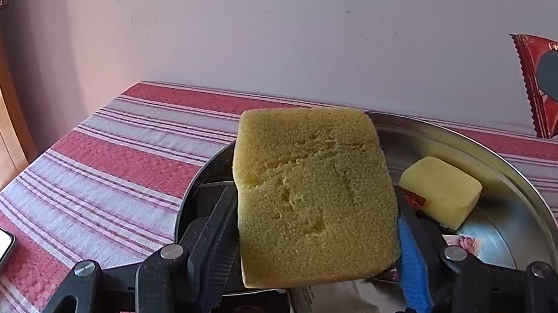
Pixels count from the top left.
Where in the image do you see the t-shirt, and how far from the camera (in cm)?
Can't see any t-shirt.
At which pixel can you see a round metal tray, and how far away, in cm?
546,208, 17.8 centimetres
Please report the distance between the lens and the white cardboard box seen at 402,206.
No white cardboard box in view.
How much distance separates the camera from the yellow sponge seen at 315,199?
Approx. 9.5 centimetres.
